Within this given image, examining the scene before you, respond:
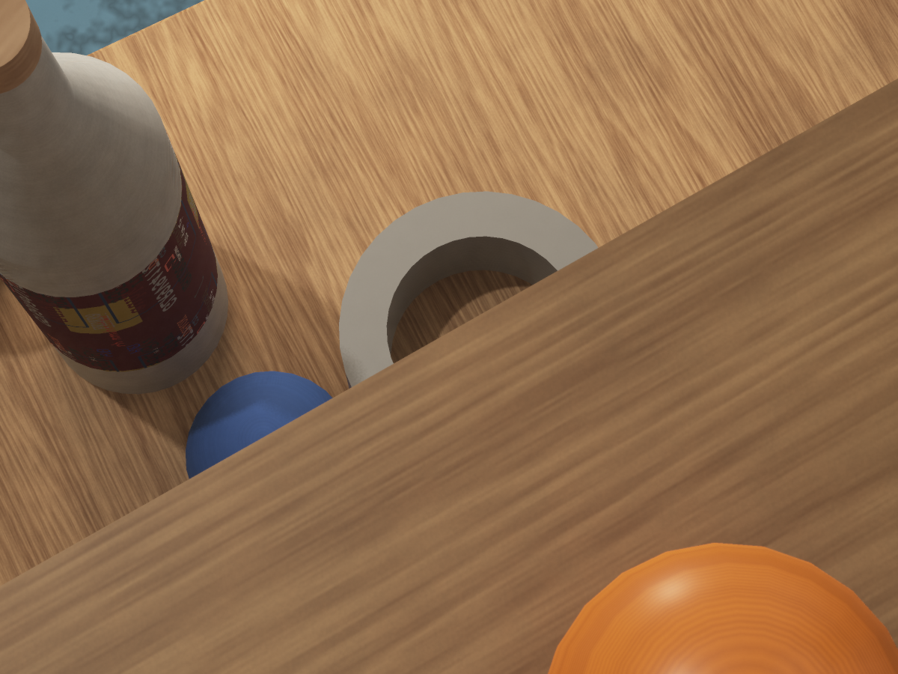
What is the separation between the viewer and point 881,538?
1.407 ft

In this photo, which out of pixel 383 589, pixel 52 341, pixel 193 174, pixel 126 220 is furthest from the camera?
pixel 193 174

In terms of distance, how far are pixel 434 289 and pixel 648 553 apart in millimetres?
463

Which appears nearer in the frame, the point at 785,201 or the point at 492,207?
the point at 785,201

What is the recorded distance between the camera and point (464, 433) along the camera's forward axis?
0.435 metres

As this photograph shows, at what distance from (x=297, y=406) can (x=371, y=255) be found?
71mm

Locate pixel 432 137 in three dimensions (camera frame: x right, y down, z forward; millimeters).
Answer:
(-7, -85, 902)

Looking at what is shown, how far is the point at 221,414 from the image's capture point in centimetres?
81.1

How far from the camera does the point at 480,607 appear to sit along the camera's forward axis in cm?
42.6

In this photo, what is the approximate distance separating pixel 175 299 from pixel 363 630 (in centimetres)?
37.7

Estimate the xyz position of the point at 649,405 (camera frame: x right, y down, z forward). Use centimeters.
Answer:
(4.2, 1.4, 43.6)

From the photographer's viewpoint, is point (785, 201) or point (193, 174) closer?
point (785, 201)

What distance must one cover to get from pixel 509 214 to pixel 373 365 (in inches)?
3.23

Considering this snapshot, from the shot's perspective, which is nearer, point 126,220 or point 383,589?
point 383,589

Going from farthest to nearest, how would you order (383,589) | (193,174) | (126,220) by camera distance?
(193,174) → (126,220) → (383,589)

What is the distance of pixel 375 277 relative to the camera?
0.836 metres

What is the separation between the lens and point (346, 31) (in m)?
0.914

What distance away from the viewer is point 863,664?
365 mm

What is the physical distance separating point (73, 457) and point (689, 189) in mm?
281

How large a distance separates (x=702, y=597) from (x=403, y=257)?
48.1 centimetres

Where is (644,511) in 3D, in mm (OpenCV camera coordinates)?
(40, 36, 431)

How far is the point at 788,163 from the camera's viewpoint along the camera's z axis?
449 mm

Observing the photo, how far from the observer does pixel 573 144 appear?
90.1 cm
